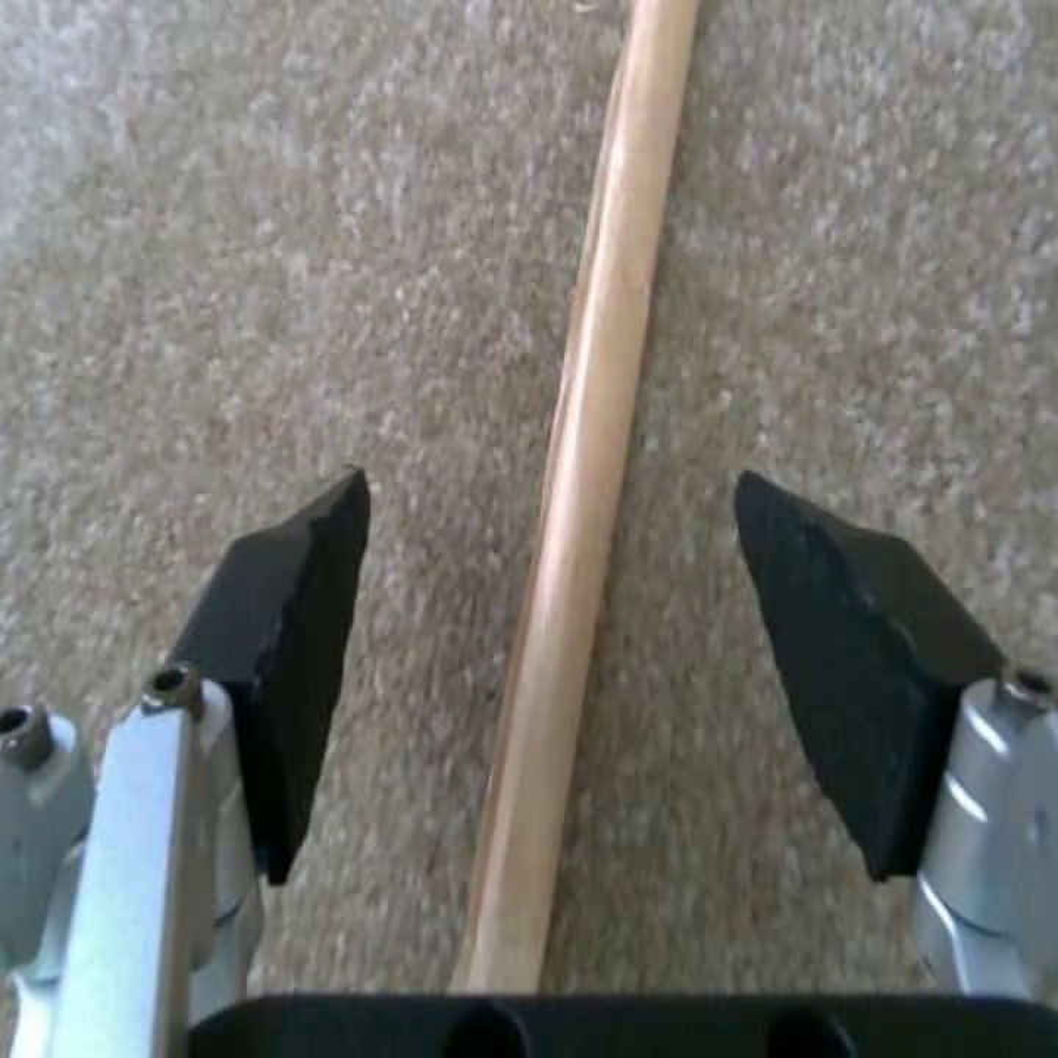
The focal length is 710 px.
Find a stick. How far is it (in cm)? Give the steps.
Position in the image: (588, 443)
Endpoints: (542, 489), (619, 503)
Size in the image = √((619 - 542)² + (503 - 489)²) = 78 px
Actual size ≈ 1.4 cm
Distance from the camera = focal length · actual size / size in the image = 710 · 1.4 / 78 = 12.7 cm
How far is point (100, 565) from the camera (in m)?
0.16
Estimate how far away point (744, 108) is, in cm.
14.7
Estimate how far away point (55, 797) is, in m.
0.08
